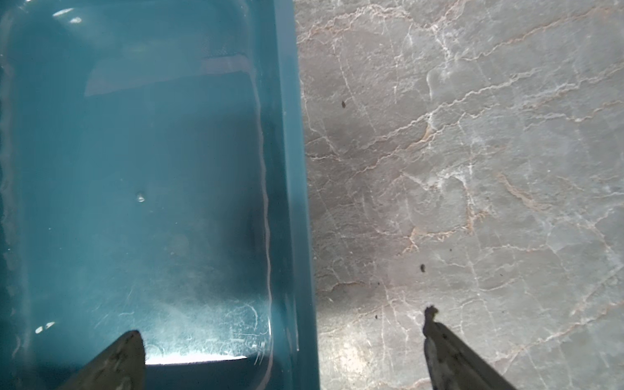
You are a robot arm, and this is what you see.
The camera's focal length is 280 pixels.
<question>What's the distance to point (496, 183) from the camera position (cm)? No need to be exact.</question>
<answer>~16 centimeters</answer>
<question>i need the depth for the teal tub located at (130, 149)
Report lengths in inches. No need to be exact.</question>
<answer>~5 inches</answer>
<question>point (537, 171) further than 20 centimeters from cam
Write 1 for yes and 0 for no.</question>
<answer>0</answer>
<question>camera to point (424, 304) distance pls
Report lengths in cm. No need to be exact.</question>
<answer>~15 centimeters</answer>
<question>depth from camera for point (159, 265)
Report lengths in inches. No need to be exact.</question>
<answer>~5 inches</answer>
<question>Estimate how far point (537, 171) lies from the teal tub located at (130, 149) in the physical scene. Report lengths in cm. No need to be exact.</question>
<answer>~22 centimeters</answer>
